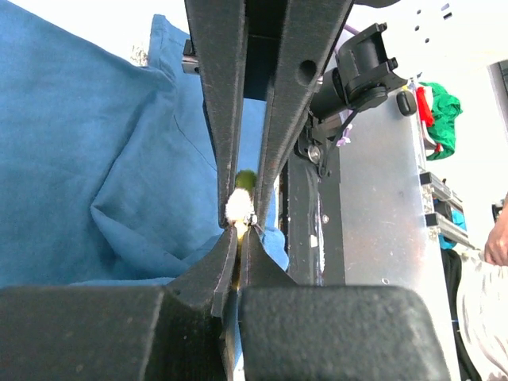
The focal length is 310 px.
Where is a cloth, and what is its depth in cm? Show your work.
Pixel: (447, 109)
Edge pixels: (441, 85), (446, 156)
Size in pixels = sqrt((446 - 441)**2 + (156 - 85)**2) = 71 px
True size ~ 24.7 cm
Depth = focal length * true size / size in pixels = 310 * 24.7 / 71 = 107.8 cm
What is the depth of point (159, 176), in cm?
28.0
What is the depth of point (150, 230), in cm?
26.5
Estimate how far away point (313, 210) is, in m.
0.443
